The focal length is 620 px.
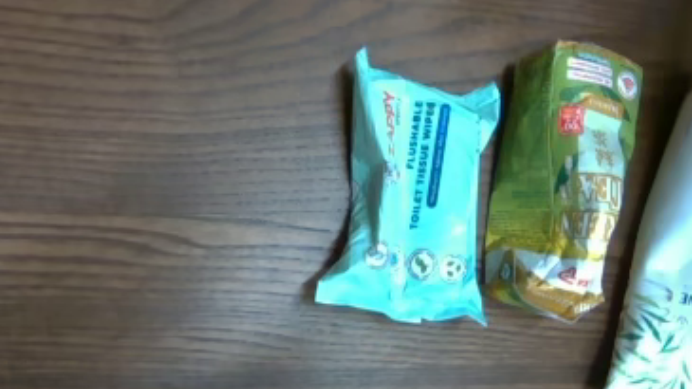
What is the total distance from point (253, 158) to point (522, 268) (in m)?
0.14

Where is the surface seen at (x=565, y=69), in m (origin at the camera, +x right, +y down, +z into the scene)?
(0.107, -0.061, 0.299)

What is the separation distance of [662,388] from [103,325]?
27.8cm

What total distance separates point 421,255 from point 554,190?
73mm

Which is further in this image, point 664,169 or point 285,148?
point 664,169

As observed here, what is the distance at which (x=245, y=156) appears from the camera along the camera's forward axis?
1.003 ft

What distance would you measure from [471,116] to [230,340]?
15.7 cm

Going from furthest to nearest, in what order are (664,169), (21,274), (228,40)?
(664,169)
(228,40)
(21,274)

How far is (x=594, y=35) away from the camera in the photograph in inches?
14.22

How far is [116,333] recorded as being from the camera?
28.0 cm

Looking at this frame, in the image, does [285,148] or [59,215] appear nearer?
[59,215]

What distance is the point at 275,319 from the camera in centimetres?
29.6

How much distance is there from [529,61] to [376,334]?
16.4cm

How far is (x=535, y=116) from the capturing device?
307 millimetres

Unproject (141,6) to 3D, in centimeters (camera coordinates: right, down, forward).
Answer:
(-10.0, -9.2, 30.7)

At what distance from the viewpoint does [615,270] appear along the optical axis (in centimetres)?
33.8

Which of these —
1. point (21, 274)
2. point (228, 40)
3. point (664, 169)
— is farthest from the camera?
point (664, 169)

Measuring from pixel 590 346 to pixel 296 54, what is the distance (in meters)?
0.22

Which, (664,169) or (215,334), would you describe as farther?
(664,169)

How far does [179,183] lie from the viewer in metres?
0.30

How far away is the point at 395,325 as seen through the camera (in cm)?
30.7

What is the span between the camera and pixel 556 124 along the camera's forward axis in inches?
11.65

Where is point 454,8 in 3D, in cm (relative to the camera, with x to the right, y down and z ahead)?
(6.0, -10.3, 34.4)
